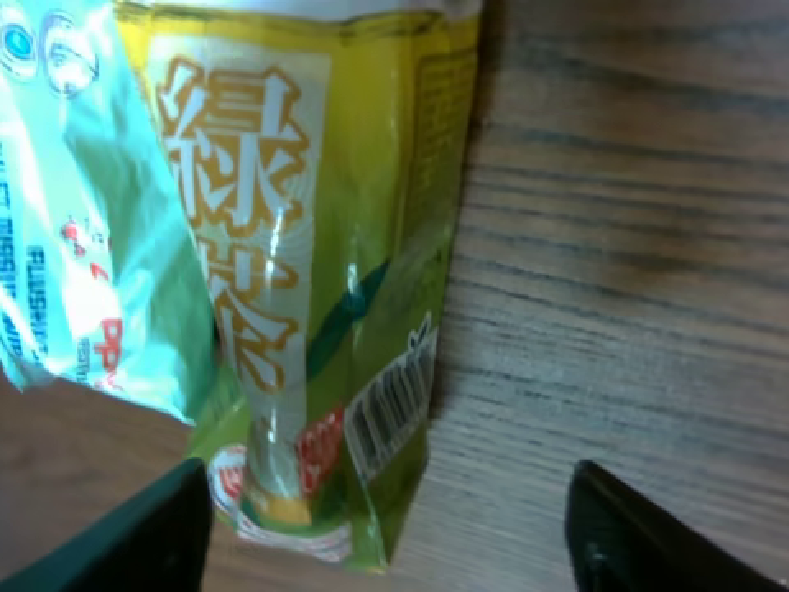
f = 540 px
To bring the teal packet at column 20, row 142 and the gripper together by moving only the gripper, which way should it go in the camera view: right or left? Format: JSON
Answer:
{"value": "left"}
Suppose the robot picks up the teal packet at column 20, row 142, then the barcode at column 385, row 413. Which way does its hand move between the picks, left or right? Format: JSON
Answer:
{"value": "right"}
